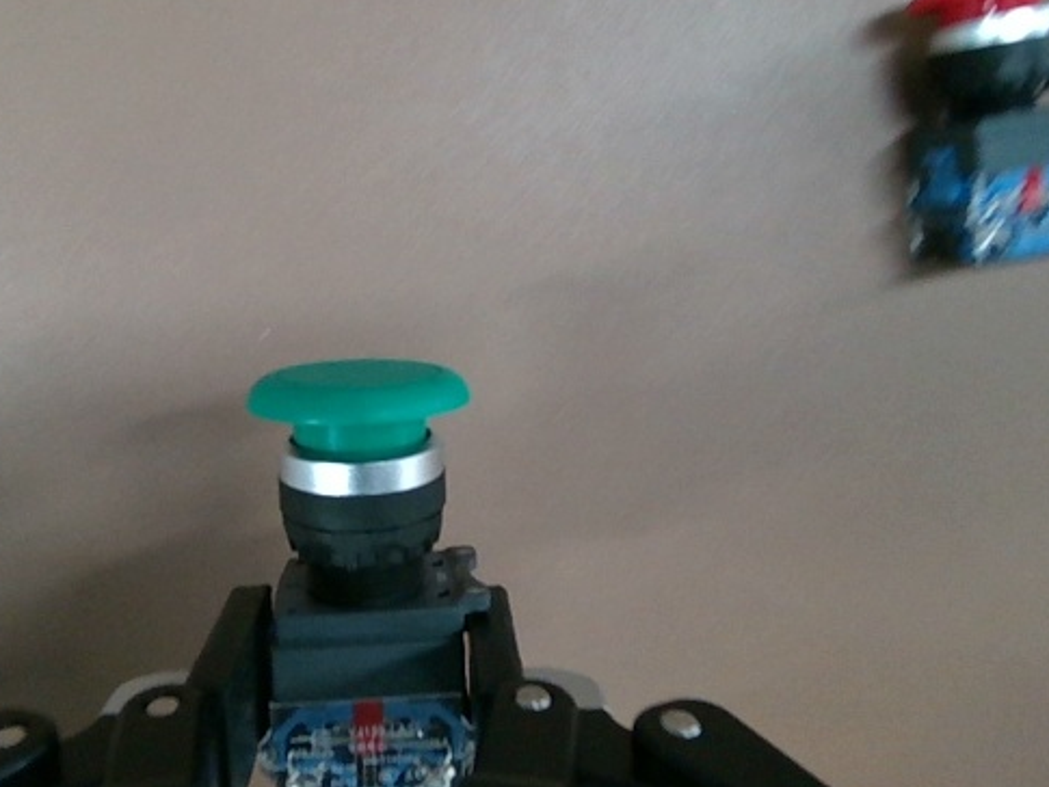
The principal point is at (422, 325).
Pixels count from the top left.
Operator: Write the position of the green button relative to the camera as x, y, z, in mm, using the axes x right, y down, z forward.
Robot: [-11, 14, 137]
